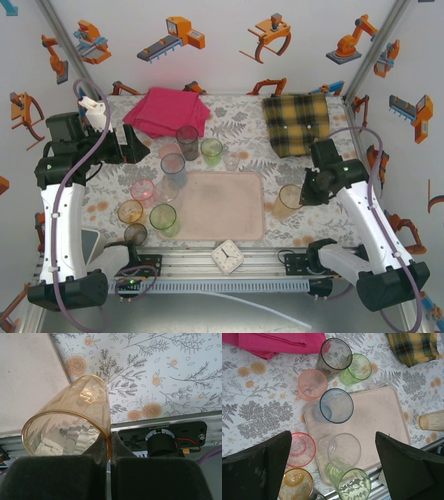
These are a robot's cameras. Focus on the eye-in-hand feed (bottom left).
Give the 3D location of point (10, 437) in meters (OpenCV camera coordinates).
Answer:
(-0.318, 0.066, 0.426)

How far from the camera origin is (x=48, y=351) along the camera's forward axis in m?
0.25

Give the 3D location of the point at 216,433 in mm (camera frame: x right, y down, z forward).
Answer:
(239, 40, 307)

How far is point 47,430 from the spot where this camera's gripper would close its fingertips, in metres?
0.07

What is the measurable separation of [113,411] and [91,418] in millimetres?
189

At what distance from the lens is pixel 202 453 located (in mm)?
340

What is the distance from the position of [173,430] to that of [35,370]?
1.061 feet

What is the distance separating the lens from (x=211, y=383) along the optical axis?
0.814ft

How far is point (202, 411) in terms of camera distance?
280 mm

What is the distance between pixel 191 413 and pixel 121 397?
0.15 metres

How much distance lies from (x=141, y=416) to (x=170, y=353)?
0.452 ft

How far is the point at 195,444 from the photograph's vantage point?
0.32m

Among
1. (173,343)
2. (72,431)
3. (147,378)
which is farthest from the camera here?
(147,378)

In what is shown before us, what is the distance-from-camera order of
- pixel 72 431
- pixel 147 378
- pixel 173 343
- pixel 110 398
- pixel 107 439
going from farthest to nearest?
pixel 110 398 → pixel 147 378 → pixel 173 343 → pixel 72 431 → pixel 107 439

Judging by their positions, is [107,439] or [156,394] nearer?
[107,439]

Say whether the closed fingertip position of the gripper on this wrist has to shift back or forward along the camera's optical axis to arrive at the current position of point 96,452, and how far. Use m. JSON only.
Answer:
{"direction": "back", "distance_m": 0.063}

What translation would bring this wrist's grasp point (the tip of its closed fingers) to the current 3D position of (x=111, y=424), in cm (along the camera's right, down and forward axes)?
(0.2, 0.2, 18.9)

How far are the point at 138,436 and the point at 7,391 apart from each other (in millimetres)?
331

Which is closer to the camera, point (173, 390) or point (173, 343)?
point (173, 343)

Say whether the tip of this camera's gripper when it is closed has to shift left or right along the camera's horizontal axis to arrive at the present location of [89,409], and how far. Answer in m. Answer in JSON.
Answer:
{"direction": "left", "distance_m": 0.020}

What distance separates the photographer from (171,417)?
30.3cm

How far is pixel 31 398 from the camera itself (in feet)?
1.05

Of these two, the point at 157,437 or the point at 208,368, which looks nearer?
the point at 208,368

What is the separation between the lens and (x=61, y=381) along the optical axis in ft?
0.93

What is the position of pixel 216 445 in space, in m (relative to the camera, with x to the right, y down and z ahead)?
(0.250, 0.070, 0.322)

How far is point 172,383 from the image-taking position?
257 millimetres

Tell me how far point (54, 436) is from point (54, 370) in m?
0.16
